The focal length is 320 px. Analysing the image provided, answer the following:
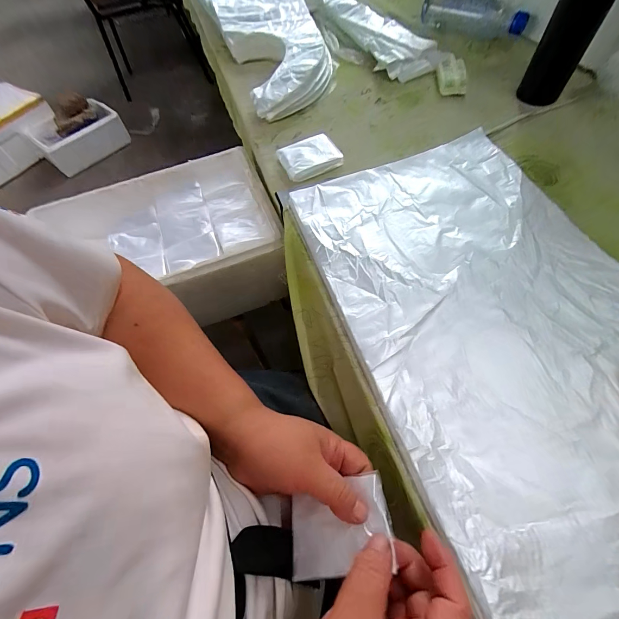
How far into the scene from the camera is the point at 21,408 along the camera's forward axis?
14.5 centimetres

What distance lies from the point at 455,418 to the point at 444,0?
84.1 cm

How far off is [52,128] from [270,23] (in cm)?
137.8

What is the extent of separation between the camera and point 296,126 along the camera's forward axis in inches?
22.26

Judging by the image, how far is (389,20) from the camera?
641mm

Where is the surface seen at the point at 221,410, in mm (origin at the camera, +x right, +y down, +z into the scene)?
(-73, 84, 262)

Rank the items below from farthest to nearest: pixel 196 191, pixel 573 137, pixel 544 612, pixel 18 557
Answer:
pixel 196 191
pixel 573 137
pixel 544 612
pixel 18 557

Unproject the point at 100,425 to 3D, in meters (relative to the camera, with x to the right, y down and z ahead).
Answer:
(-0.109, 0.061, 0.165)

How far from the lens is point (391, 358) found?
317 mm

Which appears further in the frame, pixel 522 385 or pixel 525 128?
pixel 525 128

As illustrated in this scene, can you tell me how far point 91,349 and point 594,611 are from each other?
15.25 inches

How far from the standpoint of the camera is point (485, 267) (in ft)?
1.175

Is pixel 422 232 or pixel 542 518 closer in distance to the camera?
pixel 542 518

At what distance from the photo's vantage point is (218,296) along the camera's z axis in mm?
534

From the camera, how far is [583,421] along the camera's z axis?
27.8 centimetres

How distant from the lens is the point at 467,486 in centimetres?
26.1

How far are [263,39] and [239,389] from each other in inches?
27.22

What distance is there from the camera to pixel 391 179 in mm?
442

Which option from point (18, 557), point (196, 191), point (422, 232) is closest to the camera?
point (18, 557)

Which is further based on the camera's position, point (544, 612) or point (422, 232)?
point (422, 232)

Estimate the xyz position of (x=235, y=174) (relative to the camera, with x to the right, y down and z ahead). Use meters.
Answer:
(-0.137, -0.252, 0.587)

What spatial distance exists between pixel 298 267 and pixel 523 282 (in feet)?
0.856

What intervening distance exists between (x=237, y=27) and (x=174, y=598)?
0.969 m
